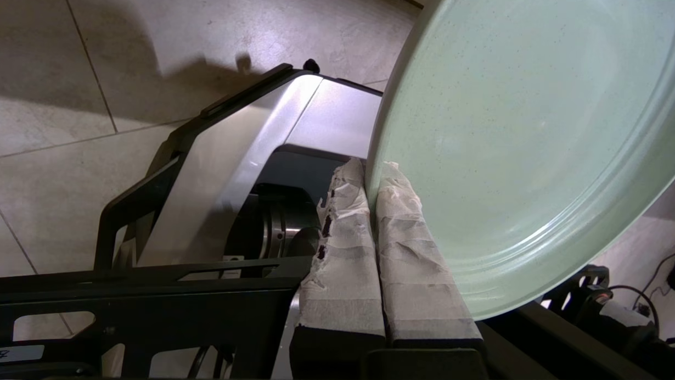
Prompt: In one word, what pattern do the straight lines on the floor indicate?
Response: Tiled

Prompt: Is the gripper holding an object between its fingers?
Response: Yes, the gripper is holding an object between its fingers.

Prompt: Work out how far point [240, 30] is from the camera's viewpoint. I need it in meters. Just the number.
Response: 0.59

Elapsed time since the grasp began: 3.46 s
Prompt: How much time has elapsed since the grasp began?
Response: The elapsed time since the grasp began is 3.46 s.

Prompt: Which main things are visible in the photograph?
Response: A plate, taped gripper fingers, robot parts, a cable and a floor.

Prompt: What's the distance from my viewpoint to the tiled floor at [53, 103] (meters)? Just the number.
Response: 0.50

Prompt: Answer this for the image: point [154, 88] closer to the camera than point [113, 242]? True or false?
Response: false

